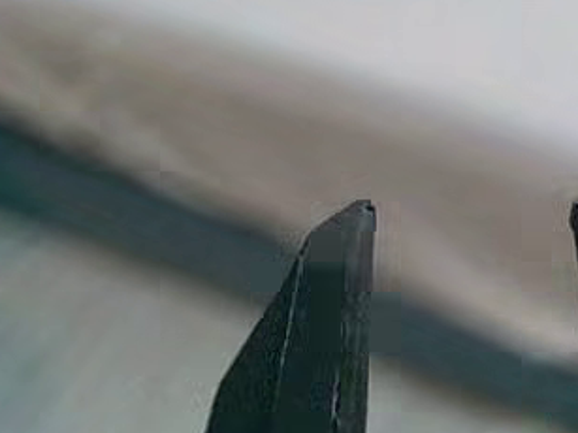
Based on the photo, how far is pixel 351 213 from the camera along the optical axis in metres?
0.105

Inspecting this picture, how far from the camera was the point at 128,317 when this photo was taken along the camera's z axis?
3.218 ft

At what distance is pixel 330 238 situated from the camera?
0.322ft

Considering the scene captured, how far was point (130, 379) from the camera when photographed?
935 millimetres

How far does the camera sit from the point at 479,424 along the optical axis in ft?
2.889

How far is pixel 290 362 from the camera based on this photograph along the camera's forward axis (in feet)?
0.260

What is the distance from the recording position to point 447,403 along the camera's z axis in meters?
0.895

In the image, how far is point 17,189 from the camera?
39.69 inches

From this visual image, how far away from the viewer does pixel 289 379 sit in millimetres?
78
